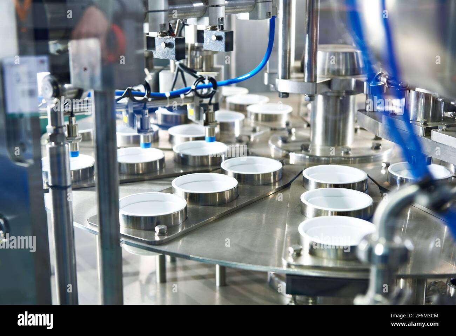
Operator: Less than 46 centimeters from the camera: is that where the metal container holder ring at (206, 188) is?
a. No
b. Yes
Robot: a.
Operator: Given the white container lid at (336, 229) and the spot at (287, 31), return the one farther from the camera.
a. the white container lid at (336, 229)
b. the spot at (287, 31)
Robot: b.
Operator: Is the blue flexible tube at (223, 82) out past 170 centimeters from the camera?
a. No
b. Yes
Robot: a.
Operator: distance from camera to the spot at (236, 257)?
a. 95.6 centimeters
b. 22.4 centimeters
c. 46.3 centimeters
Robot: a.
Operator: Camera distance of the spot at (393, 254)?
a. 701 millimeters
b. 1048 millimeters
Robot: a.
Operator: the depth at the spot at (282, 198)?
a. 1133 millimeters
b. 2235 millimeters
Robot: a.
